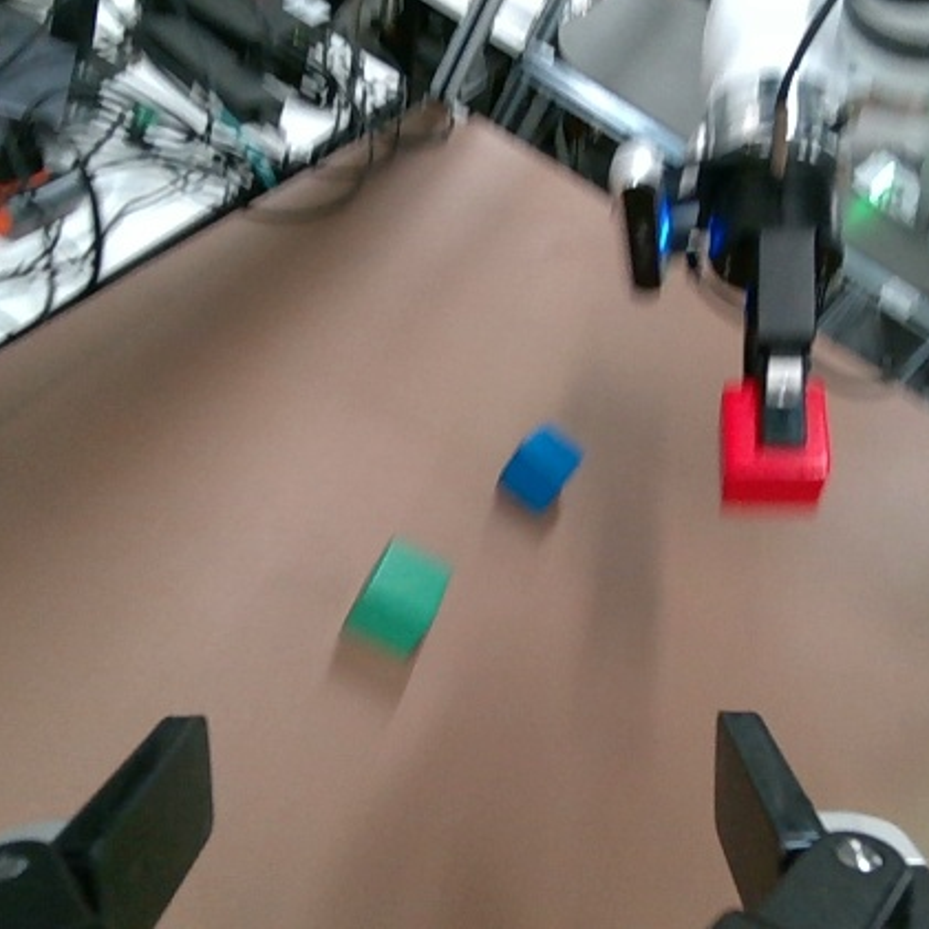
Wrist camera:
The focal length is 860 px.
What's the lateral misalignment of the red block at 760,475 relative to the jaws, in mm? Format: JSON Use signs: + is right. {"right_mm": 127}
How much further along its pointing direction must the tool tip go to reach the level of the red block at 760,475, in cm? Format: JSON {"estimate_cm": 25.1}
